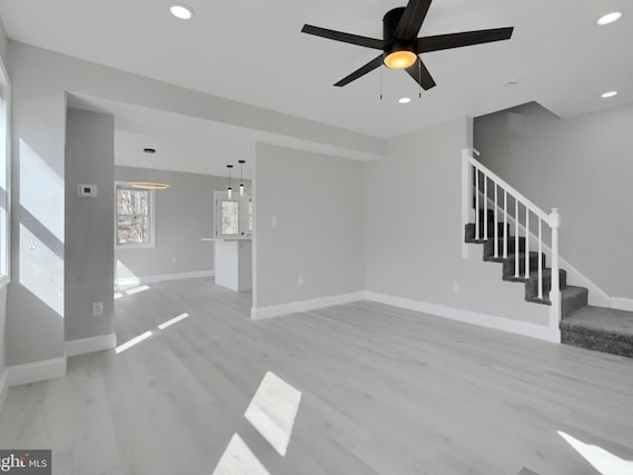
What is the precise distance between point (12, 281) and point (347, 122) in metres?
3.68

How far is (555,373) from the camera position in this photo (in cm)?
257

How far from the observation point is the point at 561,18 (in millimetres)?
2164

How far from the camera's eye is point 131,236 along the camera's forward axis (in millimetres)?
7613

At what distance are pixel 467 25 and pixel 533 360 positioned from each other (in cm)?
272

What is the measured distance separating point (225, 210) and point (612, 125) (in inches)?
309

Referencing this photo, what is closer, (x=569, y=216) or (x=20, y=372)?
(x=20, y=372)

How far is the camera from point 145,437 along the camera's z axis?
188cm

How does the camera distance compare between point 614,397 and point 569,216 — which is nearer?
point 614,397

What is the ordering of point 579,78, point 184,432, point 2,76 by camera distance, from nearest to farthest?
point 184,432
point 2,76
point 579,78

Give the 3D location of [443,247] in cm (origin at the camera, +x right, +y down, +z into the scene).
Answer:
(168, 13, 435)

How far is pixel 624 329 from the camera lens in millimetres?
2961

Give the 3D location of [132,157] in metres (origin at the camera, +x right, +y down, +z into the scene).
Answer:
(-3.48, -1.53, 6.54)

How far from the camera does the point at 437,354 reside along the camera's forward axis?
3.04 m

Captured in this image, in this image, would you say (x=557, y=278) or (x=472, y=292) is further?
(x=472, y=292)

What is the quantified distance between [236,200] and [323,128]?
529 centimetres

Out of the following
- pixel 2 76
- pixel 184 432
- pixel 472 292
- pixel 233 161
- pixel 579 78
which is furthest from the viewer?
pixel 233 161

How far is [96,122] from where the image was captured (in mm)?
3275

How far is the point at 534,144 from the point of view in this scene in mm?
4446

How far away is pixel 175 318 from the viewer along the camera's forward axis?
14.5ft

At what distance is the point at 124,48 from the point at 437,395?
349 centimetres

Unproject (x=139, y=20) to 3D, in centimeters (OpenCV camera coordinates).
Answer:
(-119, -147, 232)

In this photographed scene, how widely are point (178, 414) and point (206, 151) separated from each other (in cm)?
471
